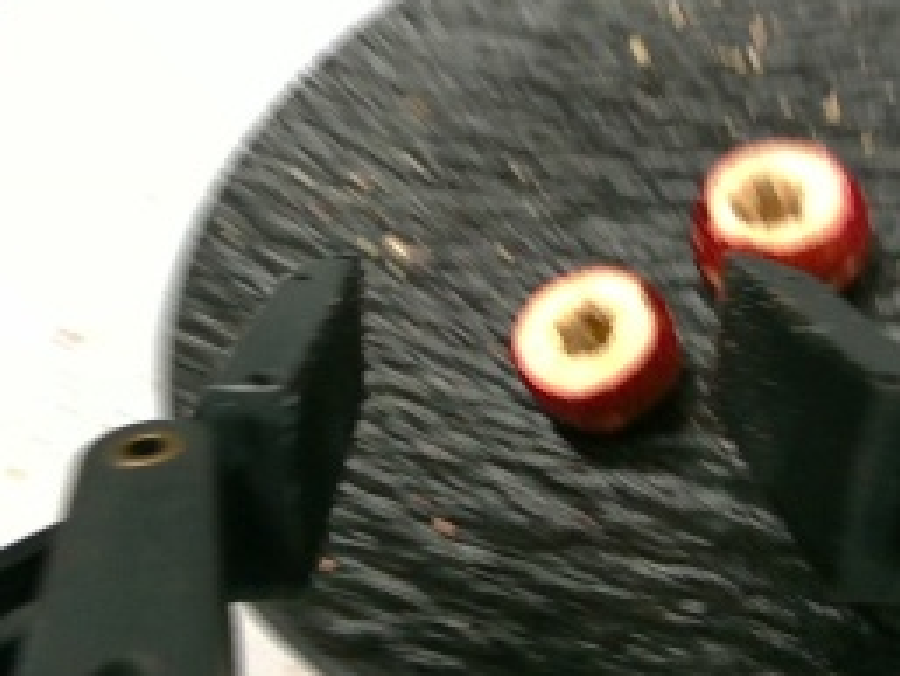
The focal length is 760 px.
[request] Judging by the image, how wide do you think the fruit slice @ [600, 359] is? Use centimetres. Roughly is fine. Leave out the unit.
[reply] 3
[request] As seen in the photo, which lies farther from the camera: the fruit slice @ [600, 359] or the round black plate @ [481, 152]?
[reply] round black plate
